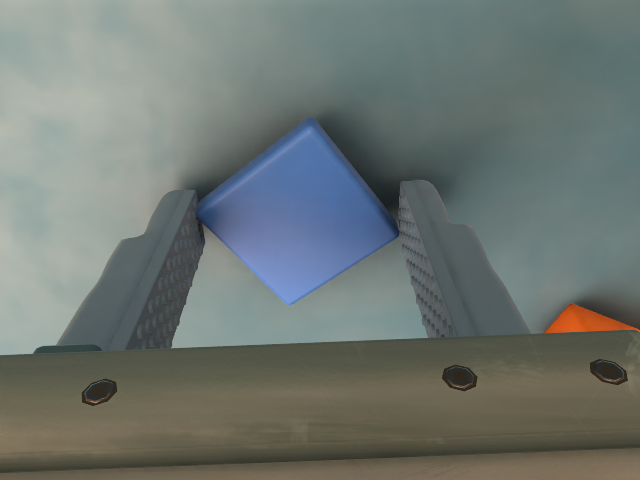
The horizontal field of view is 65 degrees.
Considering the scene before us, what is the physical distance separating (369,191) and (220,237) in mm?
48

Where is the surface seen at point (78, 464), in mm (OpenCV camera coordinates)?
(-30, 28, 62)

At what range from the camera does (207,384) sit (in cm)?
7.1

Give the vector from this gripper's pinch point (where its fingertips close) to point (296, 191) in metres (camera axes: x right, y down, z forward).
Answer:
(0.000, -0.005, -0.015)

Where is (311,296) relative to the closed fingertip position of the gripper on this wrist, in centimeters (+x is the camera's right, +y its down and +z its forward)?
(0.3, 3.0, 2.5)

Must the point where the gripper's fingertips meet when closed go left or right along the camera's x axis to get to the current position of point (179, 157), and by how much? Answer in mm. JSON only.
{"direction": "left", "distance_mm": 38}

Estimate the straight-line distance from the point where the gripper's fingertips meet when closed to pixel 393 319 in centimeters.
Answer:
6.1

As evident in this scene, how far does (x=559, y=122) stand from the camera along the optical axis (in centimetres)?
15.6

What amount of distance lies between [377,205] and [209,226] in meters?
0.052

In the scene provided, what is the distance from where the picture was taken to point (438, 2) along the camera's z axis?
13.7 centimetres

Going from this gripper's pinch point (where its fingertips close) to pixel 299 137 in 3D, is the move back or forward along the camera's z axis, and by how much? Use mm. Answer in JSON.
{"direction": "back", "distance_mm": 23}

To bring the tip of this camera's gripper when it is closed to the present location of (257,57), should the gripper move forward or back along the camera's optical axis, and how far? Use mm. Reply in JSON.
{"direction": "back", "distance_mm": 20}

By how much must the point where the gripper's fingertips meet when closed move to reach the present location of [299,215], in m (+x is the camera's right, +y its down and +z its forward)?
(0.000, 0.001, -0.011)

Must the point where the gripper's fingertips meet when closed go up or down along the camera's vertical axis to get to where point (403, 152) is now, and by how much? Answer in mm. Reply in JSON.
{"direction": "up", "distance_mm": 19}

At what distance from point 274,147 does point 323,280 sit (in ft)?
0.153

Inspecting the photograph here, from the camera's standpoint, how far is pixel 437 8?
0.138 meters

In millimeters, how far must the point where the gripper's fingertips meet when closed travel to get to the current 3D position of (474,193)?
58

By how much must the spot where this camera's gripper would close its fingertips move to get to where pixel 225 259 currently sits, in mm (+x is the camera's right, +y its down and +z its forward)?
(-27, 16, 16)

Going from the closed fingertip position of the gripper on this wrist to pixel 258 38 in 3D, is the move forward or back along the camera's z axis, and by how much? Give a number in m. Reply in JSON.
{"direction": "back", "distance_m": 0.022}

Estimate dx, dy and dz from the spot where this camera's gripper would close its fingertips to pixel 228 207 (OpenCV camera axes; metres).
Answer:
(-0.021, -0.001, -0.013)
